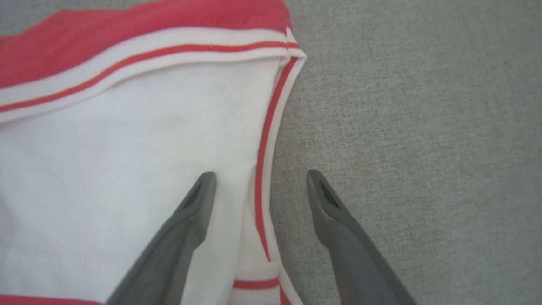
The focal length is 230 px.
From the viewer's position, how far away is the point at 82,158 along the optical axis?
10.9cm

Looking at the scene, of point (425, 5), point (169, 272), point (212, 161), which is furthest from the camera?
point (425, 5)

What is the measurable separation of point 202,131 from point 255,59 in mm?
44

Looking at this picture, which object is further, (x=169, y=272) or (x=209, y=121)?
(x=209, y=121)

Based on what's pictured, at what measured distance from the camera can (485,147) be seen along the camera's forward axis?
4.54 inches

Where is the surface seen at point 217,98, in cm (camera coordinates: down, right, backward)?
(-2.6, -2.5, -11.1)

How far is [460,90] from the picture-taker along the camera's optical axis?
122 millimetres

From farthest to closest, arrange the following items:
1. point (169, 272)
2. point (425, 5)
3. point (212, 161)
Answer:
point (425, 5)
point (212, 161)
point (169, 272)

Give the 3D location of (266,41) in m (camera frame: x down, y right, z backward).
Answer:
(-0.053, -0.002, -0.114)

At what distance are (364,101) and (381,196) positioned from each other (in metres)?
0.05

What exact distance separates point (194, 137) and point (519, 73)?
0.18m

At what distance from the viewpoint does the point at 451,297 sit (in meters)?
0.10

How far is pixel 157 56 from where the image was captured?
10.9 centimetres

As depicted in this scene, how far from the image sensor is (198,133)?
11.0 cm

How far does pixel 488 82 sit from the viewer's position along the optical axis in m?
0.12

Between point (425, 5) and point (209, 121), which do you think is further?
point (425, 5)

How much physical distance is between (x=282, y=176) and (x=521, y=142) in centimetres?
12.8

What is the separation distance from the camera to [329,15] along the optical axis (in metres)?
0.13

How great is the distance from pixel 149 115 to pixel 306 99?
0.08 m

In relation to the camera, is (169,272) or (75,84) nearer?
(169,272)

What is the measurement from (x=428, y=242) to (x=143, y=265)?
123mm

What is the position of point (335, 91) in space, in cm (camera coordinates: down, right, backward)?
(-3.2, 3.3, -12.1)

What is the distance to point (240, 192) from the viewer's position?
0.10m
